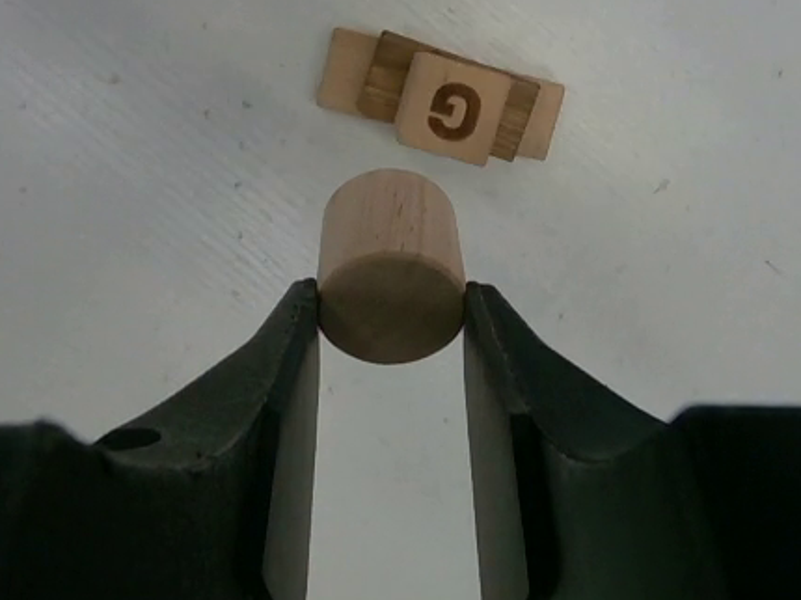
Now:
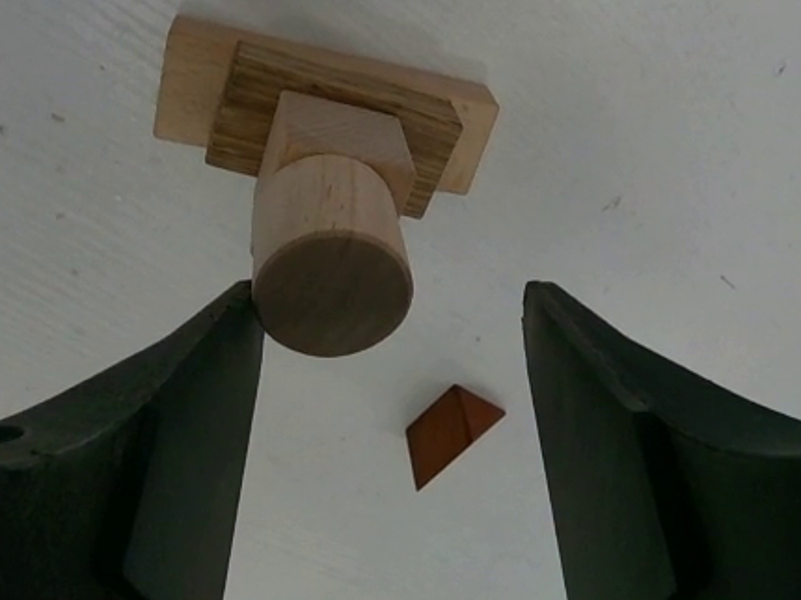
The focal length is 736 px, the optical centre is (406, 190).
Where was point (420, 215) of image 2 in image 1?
[510, 163]
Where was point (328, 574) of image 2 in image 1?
[426, 599]
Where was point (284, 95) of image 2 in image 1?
[413, 62]
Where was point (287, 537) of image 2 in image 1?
[389, 545]
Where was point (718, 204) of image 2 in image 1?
[750, 188]
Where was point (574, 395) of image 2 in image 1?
on the gripper
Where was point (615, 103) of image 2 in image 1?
[653, 98]
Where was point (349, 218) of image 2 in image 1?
moved
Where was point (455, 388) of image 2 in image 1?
hidden
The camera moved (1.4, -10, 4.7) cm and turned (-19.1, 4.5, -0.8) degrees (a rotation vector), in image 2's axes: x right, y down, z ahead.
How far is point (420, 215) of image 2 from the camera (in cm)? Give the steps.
Same point in image 1: (510, 163)
Lens distortion: small
Corrected for the turn = (510, 163) rotated by (19.1, -4.5, 0.8) degrees = (458, -93)
Disparity in y = -93 - 215 = -308 px
Pixels from centre = -93 - 190 = -283 px
Depth = (focal length · move down - pixels from centre · move ahead) / disparity = (736 · (-10) - (-283) · 4.7) / (-308) = (-7360 - (-1330.1)) / (-308) = -6029.9 / (-308) = 19.6 cm
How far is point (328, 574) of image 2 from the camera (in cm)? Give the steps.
Same point in image 1: (426, 599)
Lens distortion: small
Corrected for the turn = (426, 599) rotated by (19.1, -4.5, 0.8) degrees = (365, 319)
Disparity in y = 319 - 574 = -255 px
Pixels from centre = 319 - 190 = 129 px
Depth = (focal length · move down - pixels from centre · move ahead) / disparity = (736 · (-10) - 129 · 4.7) / (-255) = (-7360 - 606.3) / (-255) = -7966.3 / (-255) = 31.2 cm
